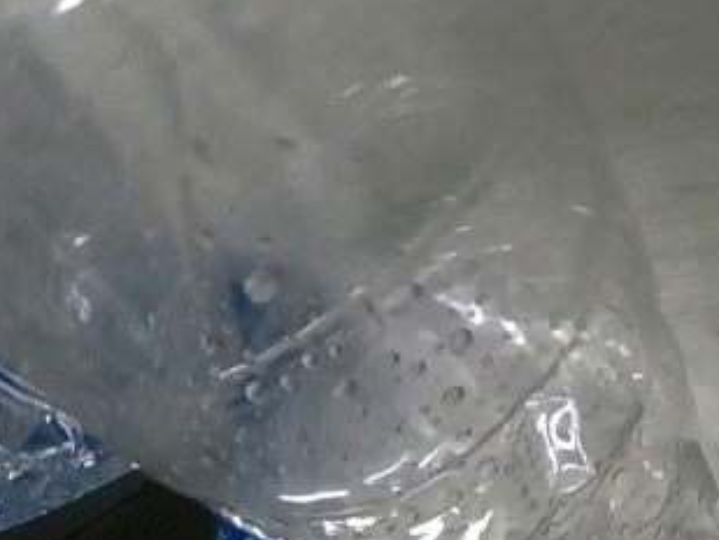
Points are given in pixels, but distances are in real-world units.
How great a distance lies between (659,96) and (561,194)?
21mm

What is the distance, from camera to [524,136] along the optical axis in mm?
125

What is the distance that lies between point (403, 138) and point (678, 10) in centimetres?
3.9

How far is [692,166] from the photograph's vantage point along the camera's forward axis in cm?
12.2

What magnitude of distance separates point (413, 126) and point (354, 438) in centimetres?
4.2

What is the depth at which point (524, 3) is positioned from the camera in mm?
109

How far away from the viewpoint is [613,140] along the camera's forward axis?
0.124m

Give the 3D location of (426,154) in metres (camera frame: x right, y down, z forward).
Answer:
(0.009, -0.015, 0.125)

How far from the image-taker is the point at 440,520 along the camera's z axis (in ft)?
0.420

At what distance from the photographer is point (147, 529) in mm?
121

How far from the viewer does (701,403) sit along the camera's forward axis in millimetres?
181

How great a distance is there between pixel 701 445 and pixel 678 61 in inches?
4.61

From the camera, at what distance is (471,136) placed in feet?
0.408

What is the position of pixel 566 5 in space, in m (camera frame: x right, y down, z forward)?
(0.024, -0.031, 0.108)

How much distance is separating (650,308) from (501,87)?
0.171ft

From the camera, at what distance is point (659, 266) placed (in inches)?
5.69

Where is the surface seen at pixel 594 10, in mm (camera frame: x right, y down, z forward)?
(27, -30, 107)
